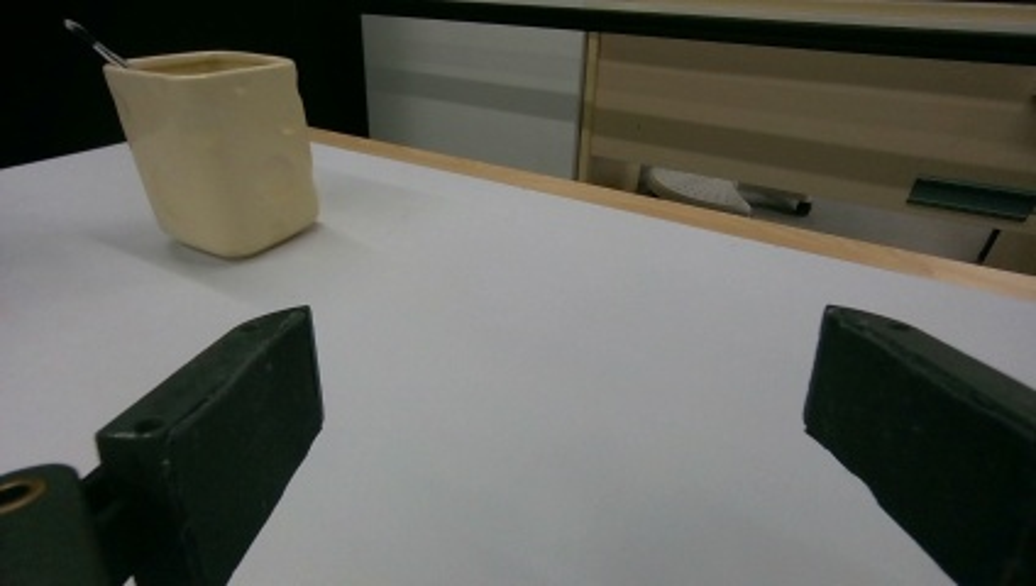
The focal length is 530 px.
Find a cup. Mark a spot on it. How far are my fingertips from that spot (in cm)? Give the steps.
Where the fingertips would meet: at (558, 333), depth: about 11.2 cm
Cup: at (218, 147), depth: about 29.0 cm
Ahead = object depth - fingertip depth = 29.0 - 11.2 = 17.8 cm
Right of the fingertips: about -17.3 cm
Down from the fingertips: about -8.9 cm
Straight-line distance = sqrt(ahead^2 + right^2 + down^2) = sqrt(17.8^2 + (-17.3)^2 + (-8.9)^2) = 26.4 cm
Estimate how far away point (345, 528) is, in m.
0.175
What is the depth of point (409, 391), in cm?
23.2
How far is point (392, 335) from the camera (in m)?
0.267
